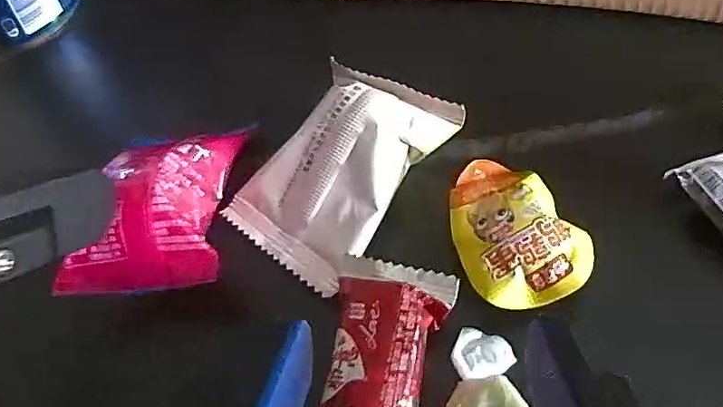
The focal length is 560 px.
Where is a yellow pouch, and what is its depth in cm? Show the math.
Pixel: (520, 237)
Endpoints: (466, 276), (555, 199)
Size in pixels = √((555 - 466)² + (276 - 199)²) = 118 px
Physical size ≈ 3.3 cm
Distance from the camera = focal length · physical size / size in pixels = 560 · 3.3 / 118 = 15.7 cm
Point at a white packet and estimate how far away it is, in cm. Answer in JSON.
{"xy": [343, 173], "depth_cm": 16.6}
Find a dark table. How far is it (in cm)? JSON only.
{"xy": [683, 87], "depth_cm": 20.0}
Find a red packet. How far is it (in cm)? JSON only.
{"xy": [375, 386], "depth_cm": 12.5}
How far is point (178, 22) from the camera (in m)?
0.259
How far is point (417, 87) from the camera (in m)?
0.211
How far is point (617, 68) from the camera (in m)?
0.209
